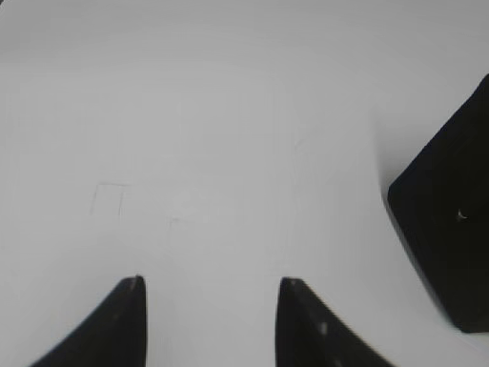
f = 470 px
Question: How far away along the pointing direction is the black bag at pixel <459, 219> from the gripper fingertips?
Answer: 7 in

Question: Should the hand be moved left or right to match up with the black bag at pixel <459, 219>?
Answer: right

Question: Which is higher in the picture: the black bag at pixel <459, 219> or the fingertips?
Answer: the black bag at pixel <459, 219>

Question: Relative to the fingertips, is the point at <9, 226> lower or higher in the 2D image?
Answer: higher

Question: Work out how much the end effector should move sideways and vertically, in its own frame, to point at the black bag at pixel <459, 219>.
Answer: right by 6 in, then down by 2 in

